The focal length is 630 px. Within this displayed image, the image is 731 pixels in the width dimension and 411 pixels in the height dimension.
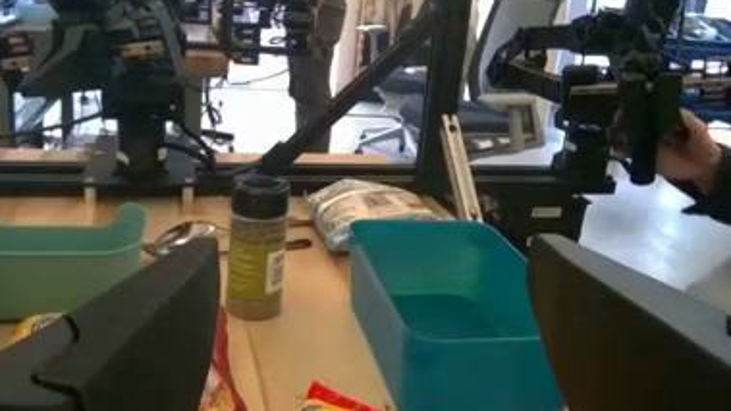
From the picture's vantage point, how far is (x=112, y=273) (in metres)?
0.447

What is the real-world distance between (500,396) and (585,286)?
0.325 m

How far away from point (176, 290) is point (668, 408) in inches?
2.43

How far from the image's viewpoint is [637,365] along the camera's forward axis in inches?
3.21

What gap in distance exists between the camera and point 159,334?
0.076 meters

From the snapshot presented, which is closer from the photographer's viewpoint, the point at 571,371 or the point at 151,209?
the point at 571,371

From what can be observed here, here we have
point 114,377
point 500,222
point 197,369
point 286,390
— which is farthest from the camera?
point 500,222

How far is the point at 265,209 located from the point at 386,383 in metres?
0.150

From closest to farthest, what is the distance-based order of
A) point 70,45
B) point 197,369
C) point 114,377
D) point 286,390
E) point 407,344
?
point 114,377 < point 197,369 < point 407,344 < point 286,390 < point 70,45

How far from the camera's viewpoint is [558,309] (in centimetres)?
10.0

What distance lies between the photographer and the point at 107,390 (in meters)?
0.063

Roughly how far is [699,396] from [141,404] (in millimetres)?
62

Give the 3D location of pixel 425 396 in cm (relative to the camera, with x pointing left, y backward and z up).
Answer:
(-3.5, -38.6, -11.4)

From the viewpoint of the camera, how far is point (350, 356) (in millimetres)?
461

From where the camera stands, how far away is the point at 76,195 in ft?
2.256

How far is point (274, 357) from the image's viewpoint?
0.447m

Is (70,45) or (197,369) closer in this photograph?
(197,369)

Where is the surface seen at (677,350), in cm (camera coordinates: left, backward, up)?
(-3.5, -7.4, -1.6)

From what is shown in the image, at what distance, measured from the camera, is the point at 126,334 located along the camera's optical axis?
0.069 metres

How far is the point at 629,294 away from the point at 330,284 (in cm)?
48.4

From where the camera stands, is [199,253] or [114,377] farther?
[199,253]

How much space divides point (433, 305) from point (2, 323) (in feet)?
1.096

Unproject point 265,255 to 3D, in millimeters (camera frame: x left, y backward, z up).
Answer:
(76, -473, -37)
